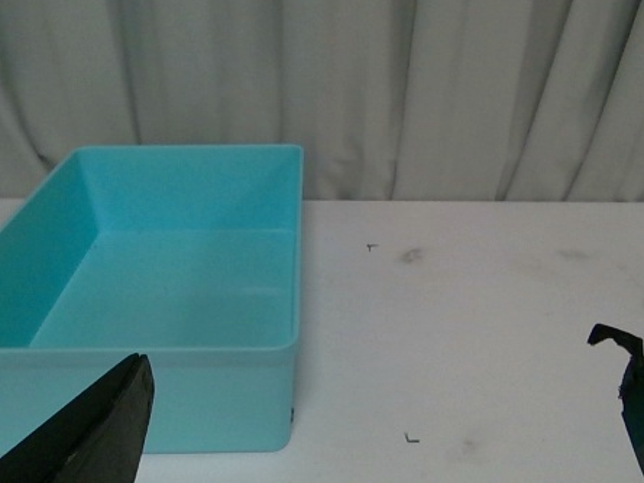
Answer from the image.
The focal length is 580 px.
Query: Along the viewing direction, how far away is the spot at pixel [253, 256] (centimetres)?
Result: 59.0 centimetres
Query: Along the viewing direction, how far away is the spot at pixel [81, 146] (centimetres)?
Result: 61.9 centimetres
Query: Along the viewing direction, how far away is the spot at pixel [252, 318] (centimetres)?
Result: 51.1 centimetres
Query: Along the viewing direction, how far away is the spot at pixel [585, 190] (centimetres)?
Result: 66.7 centimetres
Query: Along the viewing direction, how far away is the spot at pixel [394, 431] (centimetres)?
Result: 41.1 centimetres
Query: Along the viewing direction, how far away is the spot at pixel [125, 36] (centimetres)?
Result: 57.5 centimetres
